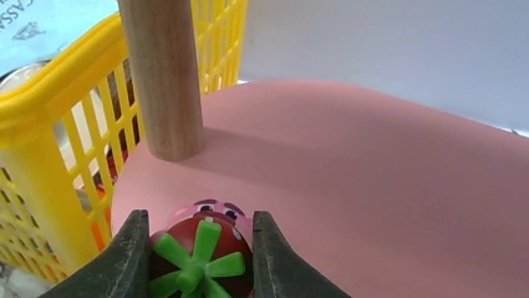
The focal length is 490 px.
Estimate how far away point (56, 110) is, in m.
0.231
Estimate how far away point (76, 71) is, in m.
0.234
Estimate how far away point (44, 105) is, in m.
0.221
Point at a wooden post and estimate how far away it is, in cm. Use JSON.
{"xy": [154, 23], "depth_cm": 19.4}
